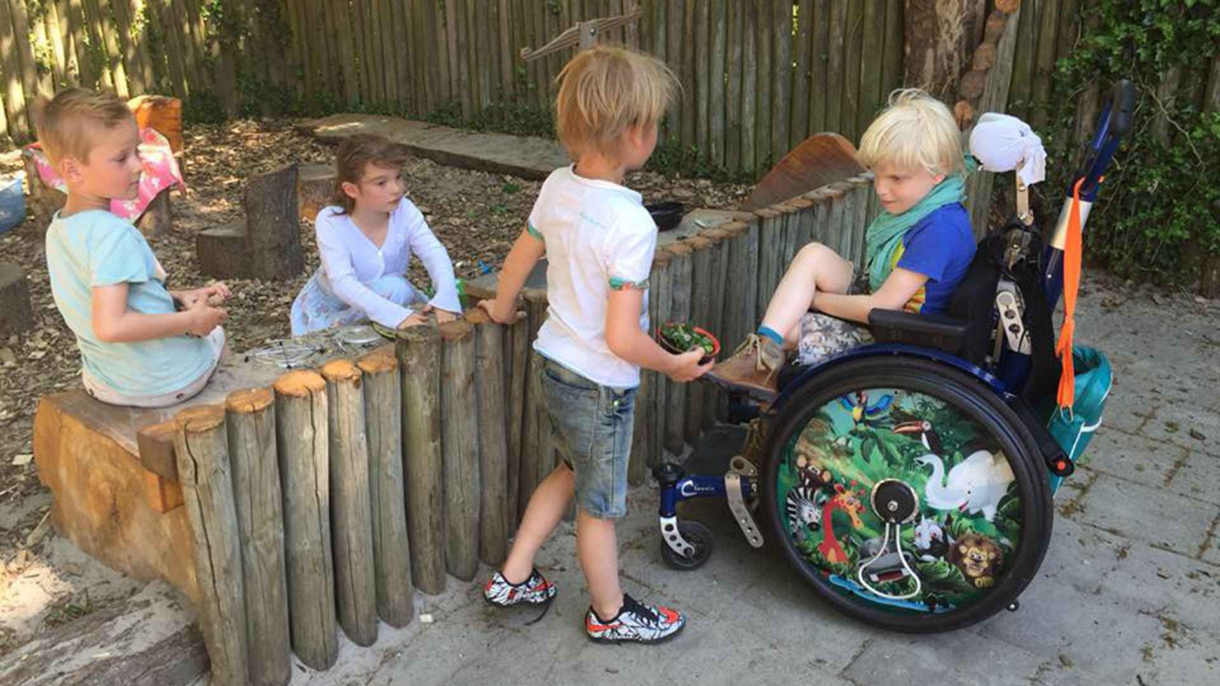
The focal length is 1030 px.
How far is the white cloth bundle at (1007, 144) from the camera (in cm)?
263.7
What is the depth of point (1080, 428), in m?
2.686
